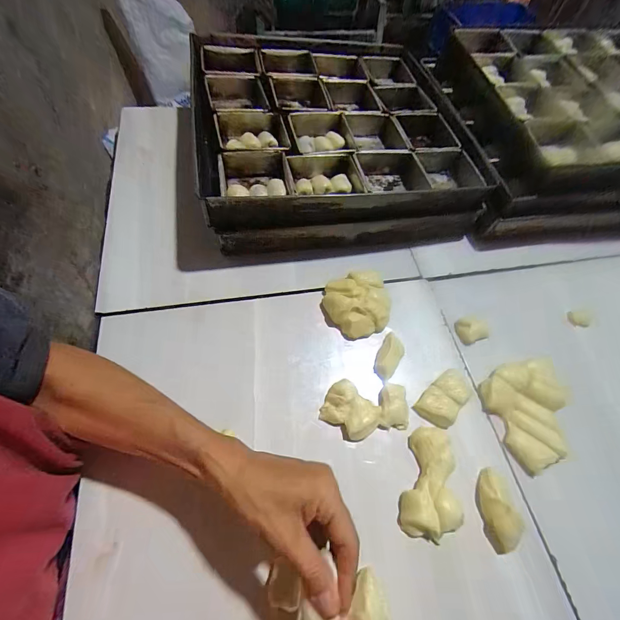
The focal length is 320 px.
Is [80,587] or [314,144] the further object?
[314,144]

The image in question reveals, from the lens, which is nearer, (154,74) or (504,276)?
(504,276)

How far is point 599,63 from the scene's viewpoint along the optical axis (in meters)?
0.702

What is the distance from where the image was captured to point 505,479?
1.252 feet

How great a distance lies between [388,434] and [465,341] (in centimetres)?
19.1

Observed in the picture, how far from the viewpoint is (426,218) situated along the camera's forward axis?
0.519 m

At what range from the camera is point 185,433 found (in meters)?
0.275

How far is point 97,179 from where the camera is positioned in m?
1.219

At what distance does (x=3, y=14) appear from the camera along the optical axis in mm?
923

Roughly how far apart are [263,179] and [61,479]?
1.477ft

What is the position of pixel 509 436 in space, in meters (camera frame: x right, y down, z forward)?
(0.254, 0.162, 0.405)

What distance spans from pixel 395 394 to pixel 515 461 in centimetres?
16.7

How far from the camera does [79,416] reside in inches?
11.08

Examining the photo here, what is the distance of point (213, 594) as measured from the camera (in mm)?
313

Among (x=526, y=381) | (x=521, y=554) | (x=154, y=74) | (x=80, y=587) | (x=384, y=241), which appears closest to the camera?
(x=80, y=587)

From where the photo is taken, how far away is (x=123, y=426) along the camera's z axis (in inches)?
11.00

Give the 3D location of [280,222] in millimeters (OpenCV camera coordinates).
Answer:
(-43, -126, 456)

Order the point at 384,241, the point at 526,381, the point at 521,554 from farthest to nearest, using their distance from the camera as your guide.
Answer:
the point at 384,241
the point at 526,381
the point at 521,554

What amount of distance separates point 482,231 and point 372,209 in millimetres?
230

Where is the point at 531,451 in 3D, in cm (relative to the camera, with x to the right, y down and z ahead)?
(27.4, 17.5, 39.2)

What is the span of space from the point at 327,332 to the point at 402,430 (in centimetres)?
16.5

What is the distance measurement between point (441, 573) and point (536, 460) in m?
0.174
